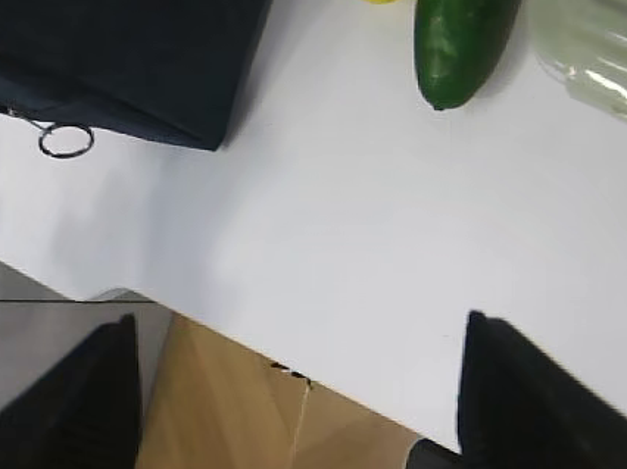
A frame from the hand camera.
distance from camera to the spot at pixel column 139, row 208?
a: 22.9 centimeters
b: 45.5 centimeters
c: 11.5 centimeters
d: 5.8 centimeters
b
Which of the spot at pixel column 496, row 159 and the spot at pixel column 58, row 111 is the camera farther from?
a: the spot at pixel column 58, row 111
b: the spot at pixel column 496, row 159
a
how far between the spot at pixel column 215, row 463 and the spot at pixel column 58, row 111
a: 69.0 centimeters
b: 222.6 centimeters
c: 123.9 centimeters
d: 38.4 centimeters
c
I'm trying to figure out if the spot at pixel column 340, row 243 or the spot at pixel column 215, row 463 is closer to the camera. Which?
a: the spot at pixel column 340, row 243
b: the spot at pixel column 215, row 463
a
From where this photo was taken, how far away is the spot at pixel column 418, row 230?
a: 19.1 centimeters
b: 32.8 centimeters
b
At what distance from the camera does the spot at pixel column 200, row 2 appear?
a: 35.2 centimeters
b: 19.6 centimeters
a
